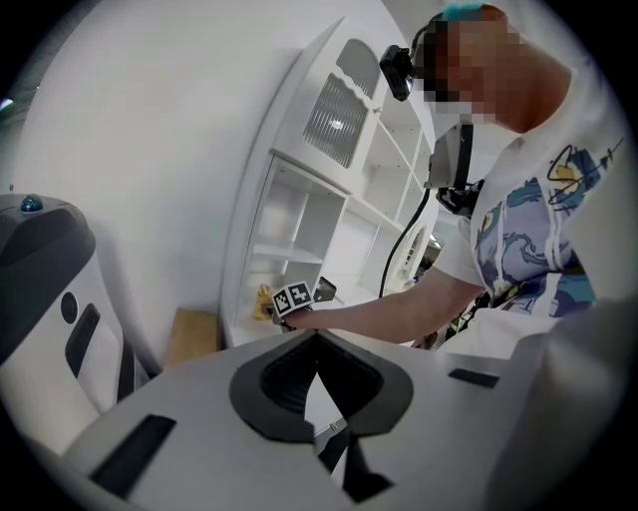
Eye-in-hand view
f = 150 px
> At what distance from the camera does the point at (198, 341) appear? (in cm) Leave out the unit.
37.1
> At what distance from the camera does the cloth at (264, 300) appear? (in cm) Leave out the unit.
47.4
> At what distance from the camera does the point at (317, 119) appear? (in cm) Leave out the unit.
30.8
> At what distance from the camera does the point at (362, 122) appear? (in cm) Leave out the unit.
38.1
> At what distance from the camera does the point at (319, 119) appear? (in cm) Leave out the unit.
31.1
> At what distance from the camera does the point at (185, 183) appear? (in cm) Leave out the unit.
36.8
